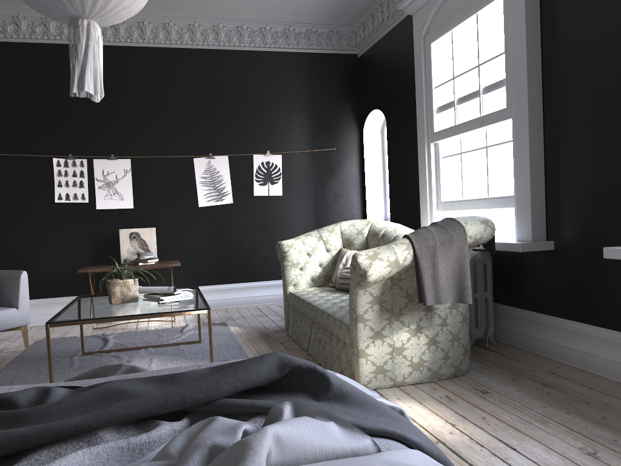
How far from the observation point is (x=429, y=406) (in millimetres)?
3273

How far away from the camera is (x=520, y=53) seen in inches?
163

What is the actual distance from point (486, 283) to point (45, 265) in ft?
17.5

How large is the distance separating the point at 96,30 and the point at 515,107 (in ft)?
10.1

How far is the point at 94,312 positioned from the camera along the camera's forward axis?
3.94 m

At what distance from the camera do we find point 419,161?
5837 millimetres

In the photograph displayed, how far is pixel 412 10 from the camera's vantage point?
573cm

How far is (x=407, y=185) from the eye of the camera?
6.48 meters

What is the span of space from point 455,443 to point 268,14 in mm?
6154

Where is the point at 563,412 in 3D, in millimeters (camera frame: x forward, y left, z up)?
(3068, -1441, -961)

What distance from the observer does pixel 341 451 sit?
107 centimetres

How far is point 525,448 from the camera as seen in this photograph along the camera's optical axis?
8.63 ft

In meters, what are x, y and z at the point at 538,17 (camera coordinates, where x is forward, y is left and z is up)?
(4.09, -1.74, 1.72)

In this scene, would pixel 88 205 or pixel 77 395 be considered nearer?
pixel 77 395

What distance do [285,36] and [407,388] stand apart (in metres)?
5.55

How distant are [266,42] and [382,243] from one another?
11.8 ft

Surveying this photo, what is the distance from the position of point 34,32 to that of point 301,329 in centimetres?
503

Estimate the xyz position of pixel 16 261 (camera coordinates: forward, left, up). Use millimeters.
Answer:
(6712, 3676, -218)

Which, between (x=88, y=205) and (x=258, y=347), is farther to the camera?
(x=88, y=205)

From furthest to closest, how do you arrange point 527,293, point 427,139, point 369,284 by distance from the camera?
point 427,139 → point 527,293 → point 369,284

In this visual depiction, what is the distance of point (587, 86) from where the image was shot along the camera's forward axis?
370 cm

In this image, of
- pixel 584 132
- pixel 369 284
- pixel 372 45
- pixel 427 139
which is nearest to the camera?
pixel 369 284

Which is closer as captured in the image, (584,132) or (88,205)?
(584,132)
